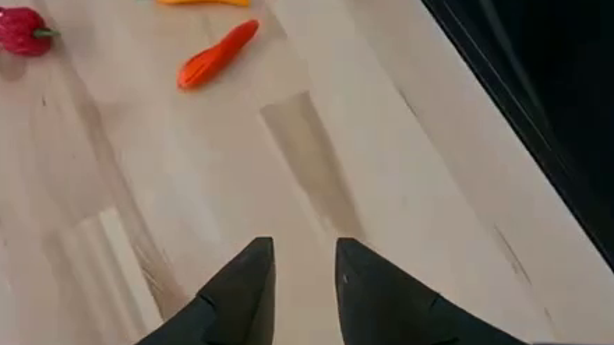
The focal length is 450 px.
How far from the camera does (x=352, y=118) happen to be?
0.267 m

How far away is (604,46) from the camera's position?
318 millimetres

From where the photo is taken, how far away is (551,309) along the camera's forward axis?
0.247 metres

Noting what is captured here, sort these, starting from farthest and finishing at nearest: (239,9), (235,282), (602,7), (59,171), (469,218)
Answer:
1. (602,7)
2. (239,9)
3. (469,218)
4. (59,171)
5. (235,282)

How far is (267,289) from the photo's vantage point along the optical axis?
0.255 ft

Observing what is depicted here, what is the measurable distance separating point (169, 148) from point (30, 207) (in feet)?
0.255

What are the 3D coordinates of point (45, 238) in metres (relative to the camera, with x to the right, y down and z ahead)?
(-0.133, 0.033, 0.217)

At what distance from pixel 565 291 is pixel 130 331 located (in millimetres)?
227

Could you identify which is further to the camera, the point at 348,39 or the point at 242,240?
the point at 348,39

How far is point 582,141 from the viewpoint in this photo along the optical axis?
28.7cm

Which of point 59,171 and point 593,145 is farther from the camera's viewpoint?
point 593,145

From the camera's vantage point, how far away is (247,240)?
234 mm

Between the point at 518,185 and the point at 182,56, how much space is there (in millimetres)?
209

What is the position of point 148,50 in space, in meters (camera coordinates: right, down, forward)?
(-0.094, -0.072, 0.262)

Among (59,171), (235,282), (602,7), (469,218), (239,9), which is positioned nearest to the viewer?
(235,282)

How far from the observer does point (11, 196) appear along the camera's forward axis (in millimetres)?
222

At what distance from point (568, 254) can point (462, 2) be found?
6.41 inches

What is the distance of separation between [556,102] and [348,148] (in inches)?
5.41

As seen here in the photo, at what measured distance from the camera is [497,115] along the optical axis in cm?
28.2

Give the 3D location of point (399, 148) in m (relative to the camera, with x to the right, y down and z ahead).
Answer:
(0.052, -0.013, 0.265)

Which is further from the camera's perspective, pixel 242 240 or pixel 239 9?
pixel 239 9

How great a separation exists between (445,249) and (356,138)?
77 mm

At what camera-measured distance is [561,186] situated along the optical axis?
10.73 inches
